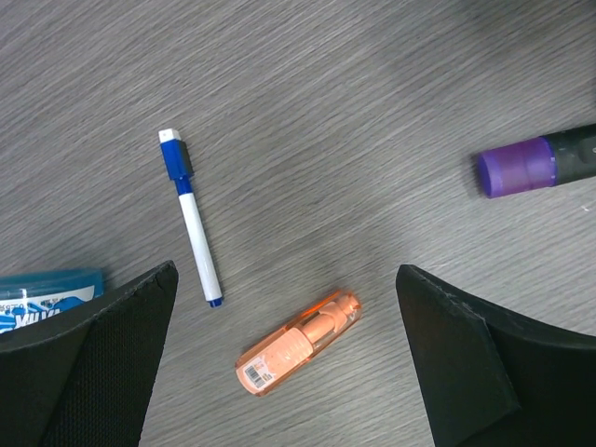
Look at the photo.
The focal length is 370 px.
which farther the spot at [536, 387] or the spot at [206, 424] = the spot at [206, 424]
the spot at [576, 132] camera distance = 186 mm
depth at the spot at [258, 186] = 223 mm
